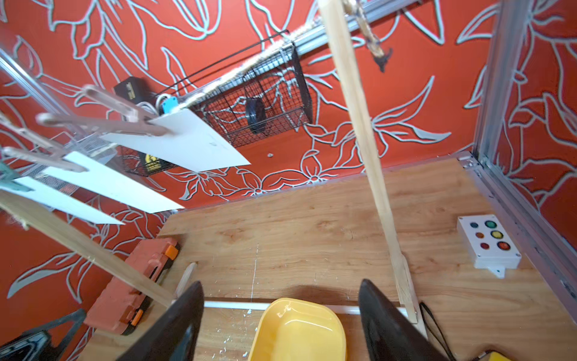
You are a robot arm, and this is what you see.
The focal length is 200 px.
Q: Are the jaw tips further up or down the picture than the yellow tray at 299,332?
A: In the picture, the jaw tips appear further up.
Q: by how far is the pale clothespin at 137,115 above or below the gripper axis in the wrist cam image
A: I'd say 5.4 centimeters up.
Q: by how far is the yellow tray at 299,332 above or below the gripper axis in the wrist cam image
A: I'd say 35.7 centimeters down.
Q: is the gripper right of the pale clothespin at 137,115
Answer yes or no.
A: Yes
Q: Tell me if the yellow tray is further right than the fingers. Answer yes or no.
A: Yes
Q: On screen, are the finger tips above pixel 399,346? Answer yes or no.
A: Yes.
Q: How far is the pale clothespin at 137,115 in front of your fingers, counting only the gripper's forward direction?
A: 10.8 centimeters ahead.
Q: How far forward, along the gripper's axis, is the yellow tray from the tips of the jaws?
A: 17.0 centimeters ahead.
